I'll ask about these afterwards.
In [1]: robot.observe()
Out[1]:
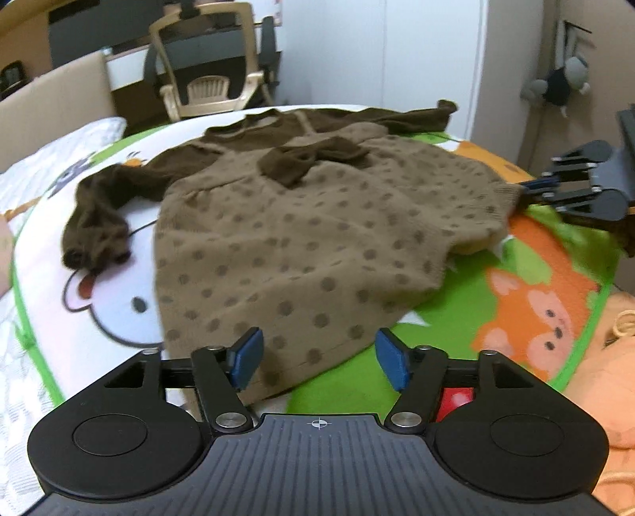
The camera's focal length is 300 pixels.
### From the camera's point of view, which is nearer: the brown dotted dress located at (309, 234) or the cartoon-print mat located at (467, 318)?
the cartoon-print mat

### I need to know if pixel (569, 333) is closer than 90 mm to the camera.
no

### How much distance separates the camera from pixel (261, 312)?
189 mm

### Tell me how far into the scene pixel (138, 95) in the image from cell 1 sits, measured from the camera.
1131 mm

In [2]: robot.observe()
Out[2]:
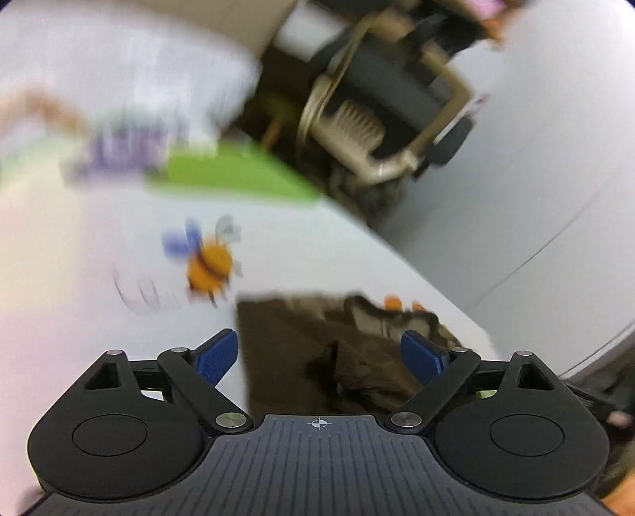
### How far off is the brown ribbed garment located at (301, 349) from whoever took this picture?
235 mm

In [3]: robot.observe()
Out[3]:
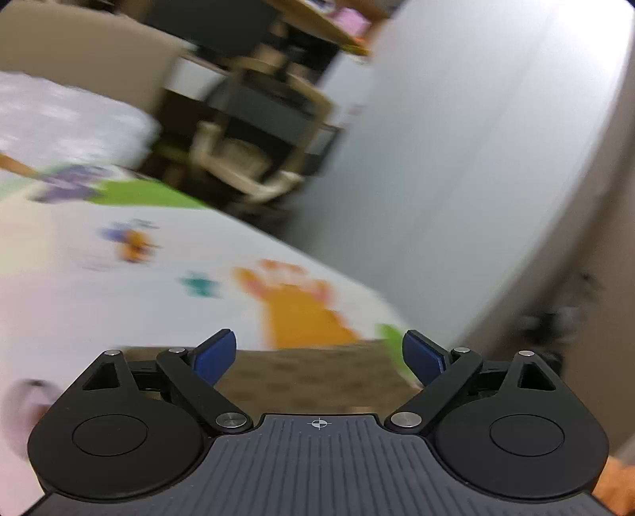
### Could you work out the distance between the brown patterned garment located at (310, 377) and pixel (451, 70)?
1345 mm

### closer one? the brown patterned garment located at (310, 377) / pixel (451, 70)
the brown patterned garment located at (310, 377)

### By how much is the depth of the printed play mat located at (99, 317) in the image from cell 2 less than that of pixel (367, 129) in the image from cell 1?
247 mm

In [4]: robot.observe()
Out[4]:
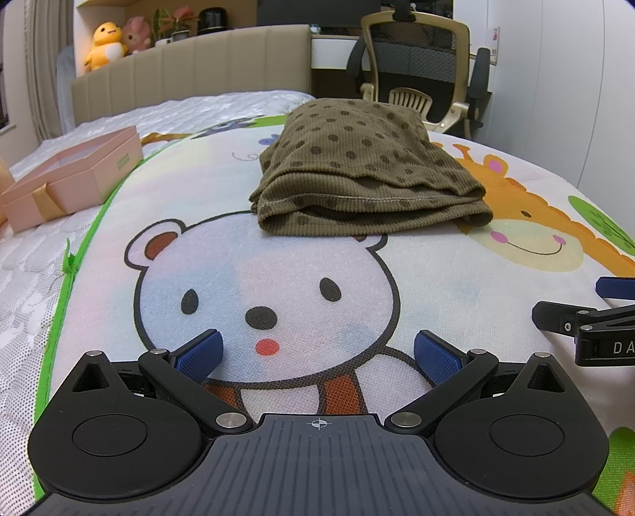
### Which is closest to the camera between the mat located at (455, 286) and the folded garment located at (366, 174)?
the mat

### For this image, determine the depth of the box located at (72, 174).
264 mm

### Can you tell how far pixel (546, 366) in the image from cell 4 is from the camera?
72 mm

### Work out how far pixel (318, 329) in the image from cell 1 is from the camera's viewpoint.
188 mm

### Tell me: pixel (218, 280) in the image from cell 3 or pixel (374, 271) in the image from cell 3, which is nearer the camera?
pixel (218, 280) in the image from cell 3

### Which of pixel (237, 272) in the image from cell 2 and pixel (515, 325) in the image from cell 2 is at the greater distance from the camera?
pixel (515, 325) in the image from cell 2

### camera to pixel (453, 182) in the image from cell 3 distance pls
972 mm

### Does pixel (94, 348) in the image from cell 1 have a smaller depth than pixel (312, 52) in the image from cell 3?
yes

